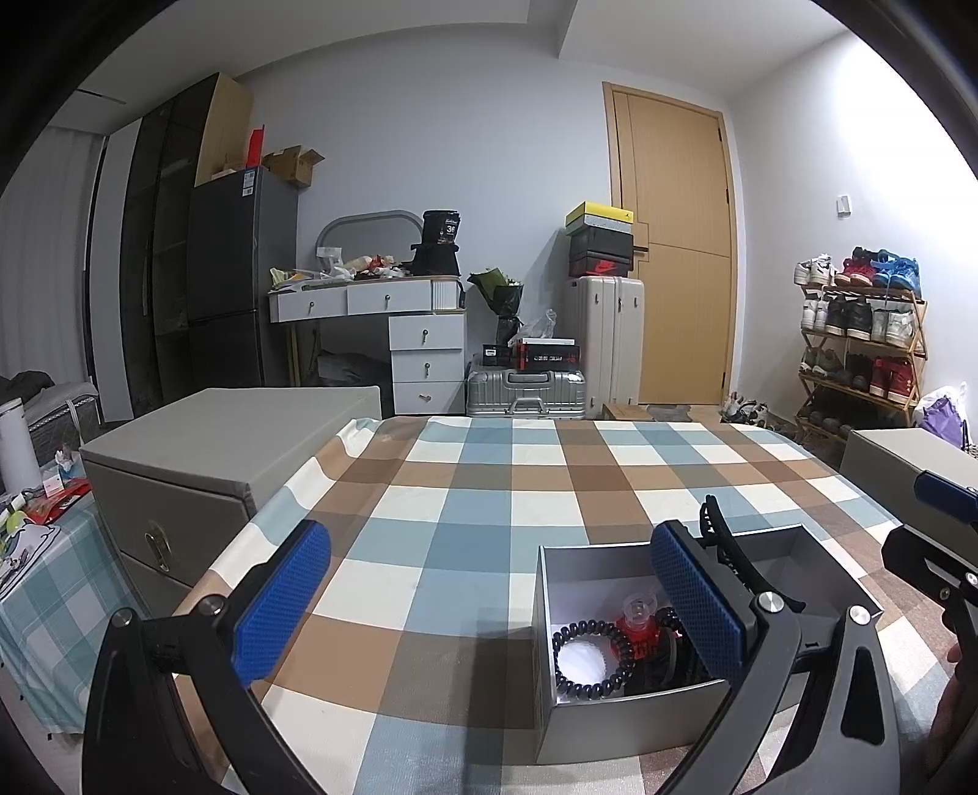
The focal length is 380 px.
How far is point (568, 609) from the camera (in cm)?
19.8
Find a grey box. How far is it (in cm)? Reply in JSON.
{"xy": [585, 583], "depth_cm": 19.2}
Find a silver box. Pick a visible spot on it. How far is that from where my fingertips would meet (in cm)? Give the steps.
Where the fingertips would meet: at (489, 516), depth: about 13.1 cm
Silver box: at (497, 393), depth: about 147.3 cm
Ahead = object depth - fingertip depth = 147.3 - 13.1 = 134.2 cm
Right of the fingertips: about 2.9 cm
Down from the fingertips: about -13.1 cm
Total distance = sqrt(ahead^2 + right^2 + down^2) = sqrt(134.2^2 + 2.9^2 + (-13.1)^2) = 134.9 cm
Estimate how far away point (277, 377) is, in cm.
178.0
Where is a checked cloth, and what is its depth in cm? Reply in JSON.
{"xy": [402, 683], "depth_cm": 16.1}
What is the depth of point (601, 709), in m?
0.10
